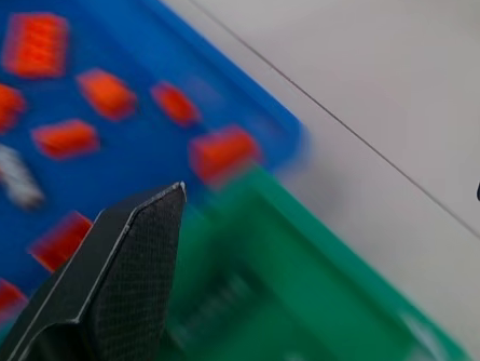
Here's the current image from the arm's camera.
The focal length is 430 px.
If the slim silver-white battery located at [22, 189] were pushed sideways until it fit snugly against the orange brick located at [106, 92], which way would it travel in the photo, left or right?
right

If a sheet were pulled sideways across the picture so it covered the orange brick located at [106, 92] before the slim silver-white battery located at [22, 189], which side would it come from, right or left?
right

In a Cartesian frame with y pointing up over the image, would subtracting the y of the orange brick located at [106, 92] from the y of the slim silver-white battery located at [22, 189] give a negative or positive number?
negative

